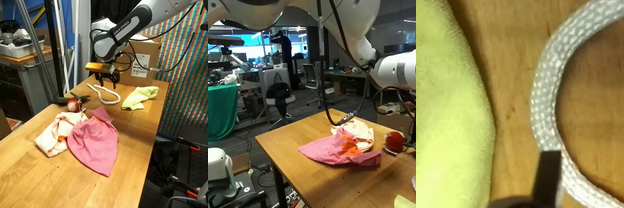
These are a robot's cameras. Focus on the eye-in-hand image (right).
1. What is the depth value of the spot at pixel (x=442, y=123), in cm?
26.3 cm
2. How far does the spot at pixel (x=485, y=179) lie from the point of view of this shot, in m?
0.281 m
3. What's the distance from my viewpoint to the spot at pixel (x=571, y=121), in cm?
26.6 cm
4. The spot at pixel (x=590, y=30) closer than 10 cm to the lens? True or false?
False
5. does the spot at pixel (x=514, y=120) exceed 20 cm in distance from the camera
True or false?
True
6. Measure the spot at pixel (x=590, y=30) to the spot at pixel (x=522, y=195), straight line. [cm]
12.2 cm
